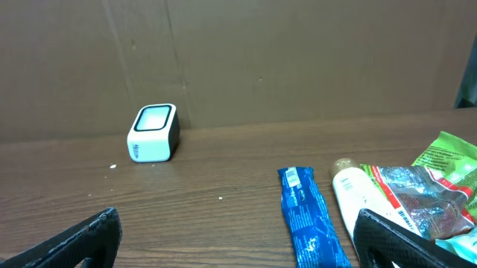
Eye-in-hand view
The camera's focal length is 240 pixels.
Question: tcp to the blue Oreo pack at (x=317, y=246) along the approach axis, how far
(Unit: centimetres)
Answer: 10.8 centimetres.

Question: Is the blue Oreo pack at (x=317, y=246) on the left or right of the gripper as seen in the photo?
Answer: Right.

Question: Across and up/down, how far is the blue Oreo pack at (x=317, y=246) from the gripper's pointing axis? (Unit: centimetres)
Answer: 8.4 centimetres to the right / 14.2 centimetres down.

